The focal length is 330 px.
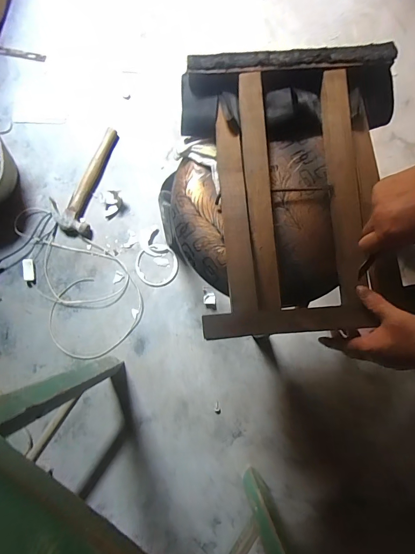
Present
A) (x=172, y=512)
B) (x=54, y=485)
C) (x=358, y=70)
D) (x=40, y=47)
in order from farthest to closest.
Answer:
(x=40, y=47) > (x=172, y=512) > (x=358, y=70) > (x=54, y=485)

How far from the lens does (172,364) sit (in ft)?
3.041

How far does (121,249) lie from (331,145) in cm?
67.1

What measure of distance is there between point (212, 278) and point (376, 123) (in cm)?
36.4

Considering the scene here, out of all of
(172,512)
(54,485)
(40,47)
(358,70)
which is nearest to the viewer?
(54,485)

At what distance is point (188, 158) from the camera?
1.645 ft

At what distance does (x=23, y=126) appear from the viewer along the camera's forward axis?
102.3 cm

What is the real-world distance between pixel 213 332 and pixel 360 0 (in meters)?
1.291

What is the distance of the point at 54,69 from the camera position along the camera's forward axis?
1.112 m

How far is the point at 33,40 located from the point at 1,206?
598mm

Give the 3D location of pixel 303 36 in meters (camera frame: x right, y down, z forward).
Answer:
(0.315, -0.784, 1.092)

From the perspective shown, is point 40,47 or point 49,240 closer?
point 49,240

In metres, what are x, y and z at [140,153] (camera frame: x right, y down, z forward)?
(-0.206, -0.376, 1.022)

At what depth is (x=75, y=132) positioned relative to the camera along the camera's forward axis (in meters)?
1.061

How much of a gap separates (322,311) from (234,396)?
1.910 ft

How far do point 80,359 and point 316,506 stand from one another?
736 millimetres

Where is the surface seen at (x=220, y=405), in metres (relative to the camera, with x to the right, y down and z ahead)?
(0.035, 0.355, 0.923)

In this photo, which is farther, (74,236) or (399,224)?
(74,236)

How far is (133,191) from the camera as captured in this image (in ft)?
3.313

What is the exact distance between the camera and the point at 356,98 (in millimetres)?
492

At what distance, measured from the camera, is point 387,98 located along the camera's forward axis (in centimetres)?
51.0

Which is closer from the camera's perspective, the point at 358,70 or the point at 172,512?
the point at 358,70

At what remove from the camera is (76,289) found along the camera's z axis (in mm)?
957
